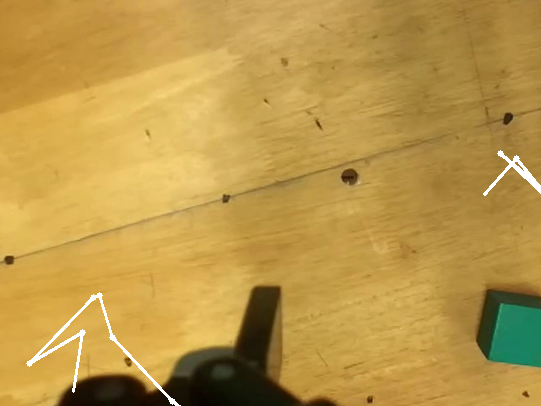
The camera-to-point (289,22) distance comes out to 33.0 centimetres.
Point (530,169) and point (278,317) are 24.1 centimetres apart.
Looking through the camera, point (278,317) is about 14.1 centimetres away.
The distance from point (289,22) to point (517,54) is 12.1 centimetres.
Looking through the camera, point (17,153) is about 35.6 centimetres away.
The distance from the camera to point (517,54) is 32.2 centimetres.
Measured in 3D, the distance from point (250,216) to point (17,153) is 13.0 centimetres.
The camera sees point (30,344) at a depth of 37.7 centimetres.
